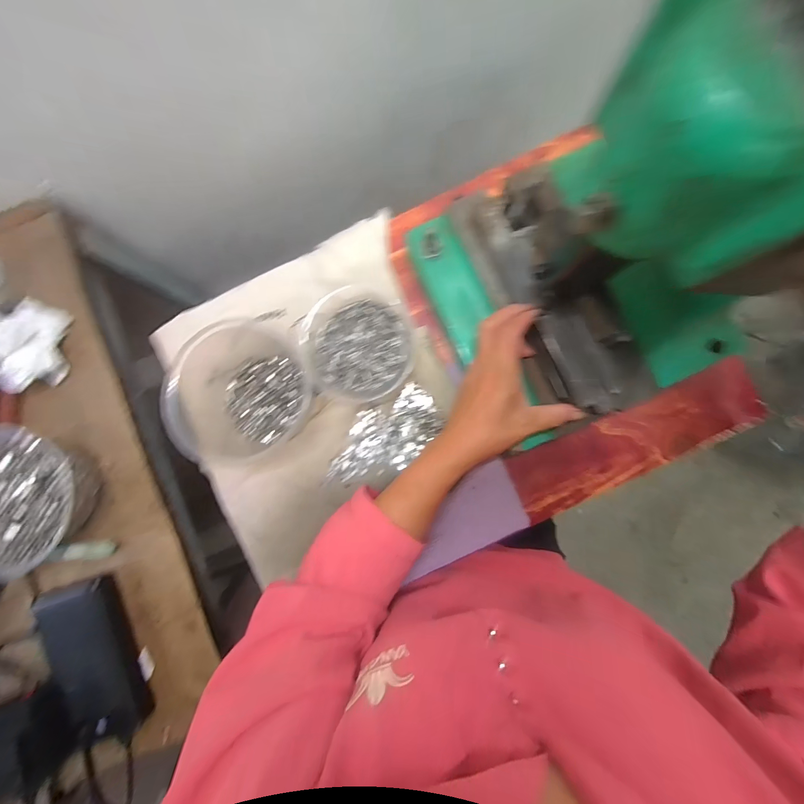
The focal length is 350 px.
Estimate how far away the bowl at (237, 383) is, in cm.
37.1
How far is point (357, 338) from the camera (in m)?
0.369
